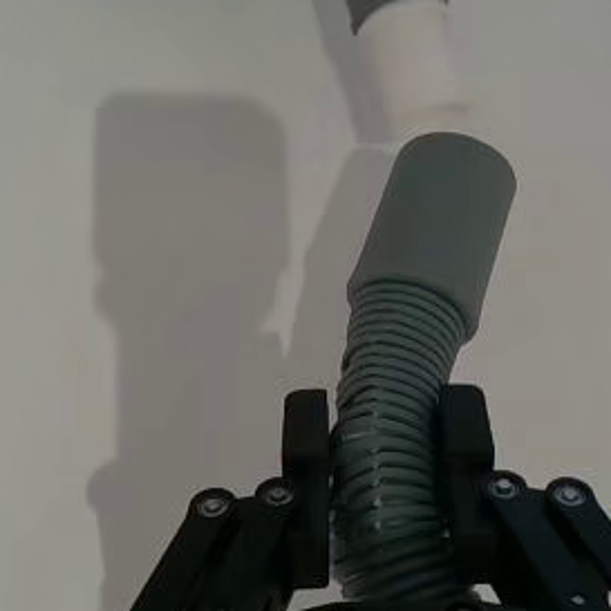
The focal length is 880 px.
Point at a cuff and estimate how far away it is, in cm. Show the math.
Position in the image: (433, 229)
Opposite edges: (379, 207), (497, 250)
Span in pixels = sqrt((497 - 379)**2 + (250 - 207)**2) = 126 px
Actual span ~ 2.6 cm
Distance = focal length * actual span / span in pixels = 880 * 2.6 / 126 = 18.2 cm
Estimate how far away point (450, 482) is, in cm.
15.7
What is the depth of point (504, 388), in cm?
30.1
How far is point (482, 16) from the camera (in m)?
0.35
